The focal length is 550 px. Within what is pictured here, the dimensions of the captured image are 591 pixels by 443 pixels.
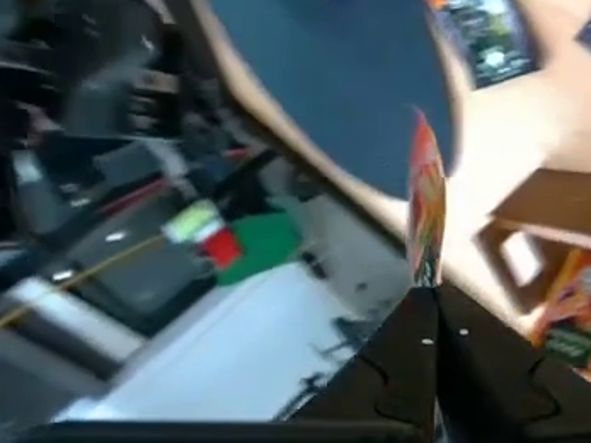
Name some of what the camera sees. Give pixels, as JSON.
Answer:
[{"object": "red-orange sachet", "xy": [423, 203]}]

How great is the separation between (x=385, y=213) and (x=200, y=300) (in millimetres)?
3891

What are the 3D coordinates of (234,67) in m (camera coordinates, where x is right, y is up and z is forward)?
(-0.073, 0.191, 0.705)

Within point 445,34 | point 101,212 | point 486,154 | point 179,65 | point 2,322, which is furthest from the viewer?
point 101,212

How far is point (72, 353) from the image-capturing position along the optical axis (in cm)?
381.5

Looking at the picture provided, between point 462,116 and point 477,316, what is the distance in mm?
296

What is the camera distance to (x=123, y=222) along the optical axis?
407.0 cm

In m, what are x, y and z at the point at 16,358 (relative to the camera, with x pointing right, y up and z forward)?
(-1.672, -0.835, 3.662)

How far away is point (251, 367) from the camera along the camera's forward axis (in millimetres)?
4364

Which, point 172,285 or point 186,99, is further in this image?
point 172,285

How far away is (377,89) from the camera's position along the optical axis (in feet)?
1.409

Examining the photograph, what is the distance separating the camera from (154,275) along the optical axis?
13.807 ft

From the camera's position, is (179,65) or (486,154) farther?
(486,154)

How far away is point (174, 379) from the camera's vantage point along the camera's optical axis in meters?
4.232

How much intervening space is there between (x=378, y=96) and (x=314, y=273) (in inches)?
165.36

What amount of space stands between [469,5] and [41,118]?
21.0 cm

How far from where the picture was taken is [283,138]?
745 millimetres

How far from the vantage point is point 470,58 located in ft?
1.007
